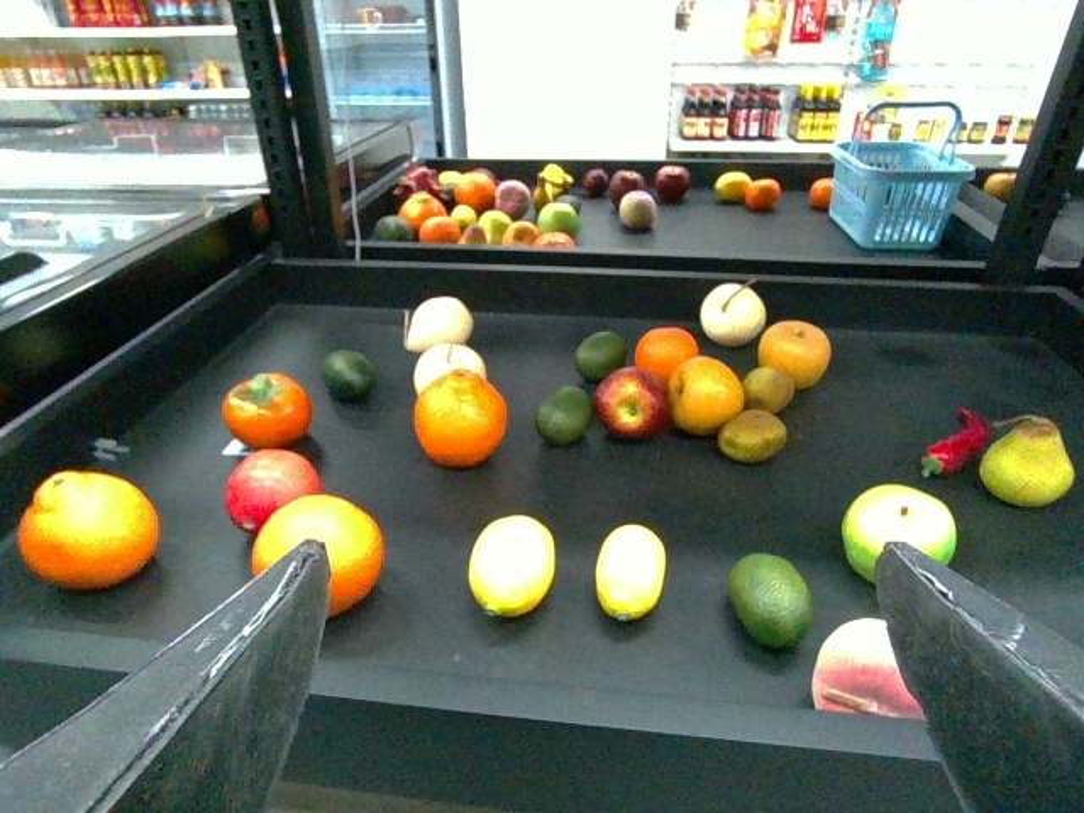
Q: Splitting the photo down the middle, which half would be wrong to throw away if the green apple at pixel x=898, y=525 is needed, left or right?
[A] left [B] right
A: B
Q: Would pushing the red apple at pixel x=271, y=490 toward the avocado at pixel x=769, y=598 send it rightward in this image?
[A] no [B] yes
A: B
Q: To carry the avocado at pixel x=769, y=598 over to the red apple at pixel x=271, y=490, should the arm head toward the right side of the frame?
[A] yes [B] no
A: B
